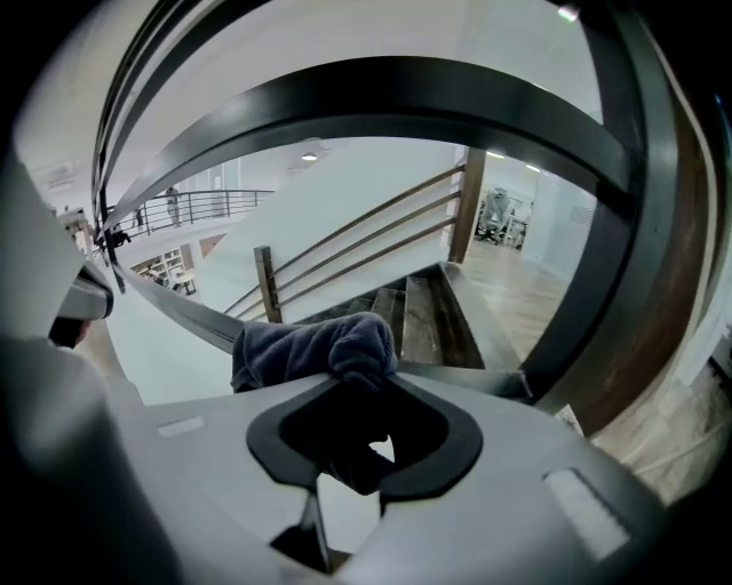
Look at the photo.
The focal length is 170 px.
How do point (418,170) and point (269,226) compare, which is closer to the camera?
Point (418,170)
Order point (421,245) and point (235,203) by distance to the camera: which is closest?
Point (421,245)
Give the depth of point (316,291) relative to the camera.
1.82 m
